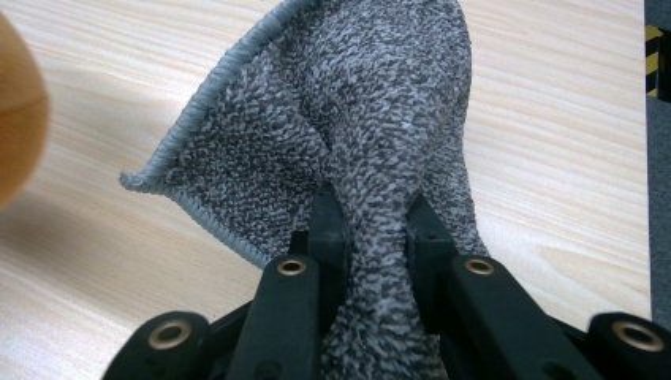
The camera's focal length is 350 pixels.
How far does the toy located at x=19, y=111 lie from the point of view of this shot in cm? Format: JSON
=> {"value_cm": 13.4}
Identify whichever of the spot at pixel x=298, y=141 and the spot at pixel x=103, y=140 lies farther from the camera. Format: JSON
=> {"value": "spot at pixel x=103, y=140"}
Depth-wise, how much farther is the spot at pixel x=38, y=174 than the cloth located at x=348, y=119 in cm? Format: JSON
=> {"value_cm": 10.5}
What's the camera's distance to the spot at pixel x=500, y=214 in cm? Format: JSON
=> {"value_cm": 19.6}
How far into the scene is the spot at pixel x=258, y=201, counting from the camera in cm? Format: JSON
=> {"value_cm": 12.9}
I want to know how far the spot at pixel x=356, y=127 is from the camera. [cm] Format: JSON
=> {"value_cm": 9.3}
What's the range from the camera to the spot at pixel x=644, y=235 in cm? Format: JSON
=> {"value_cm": 19.2}
